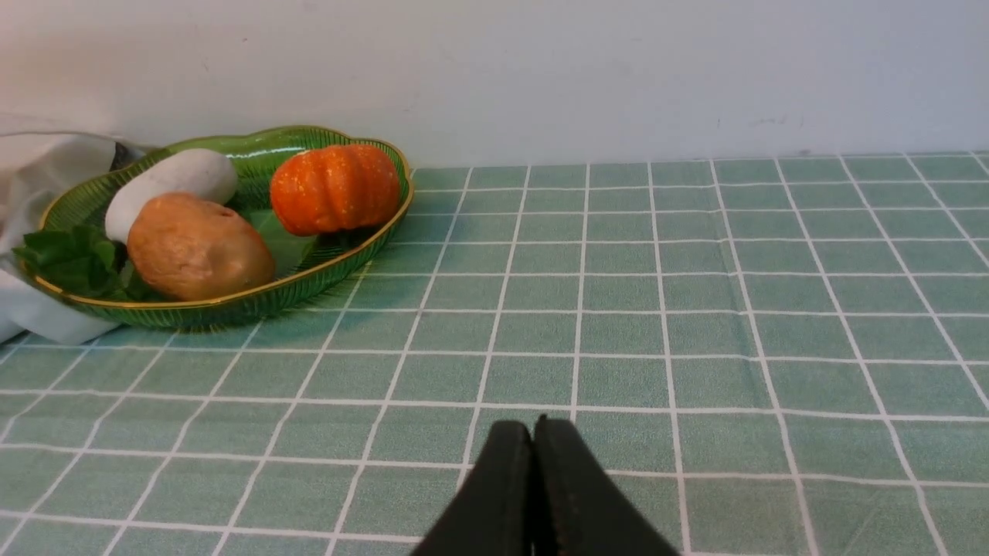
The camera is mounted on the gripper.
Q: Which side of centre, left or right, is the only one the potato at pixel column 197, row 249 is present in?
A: left
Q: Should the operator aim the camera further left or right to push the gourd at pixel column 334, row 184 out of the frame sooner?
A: right
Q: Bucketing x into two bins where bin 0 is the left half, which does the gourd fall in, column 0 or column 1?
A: column 0
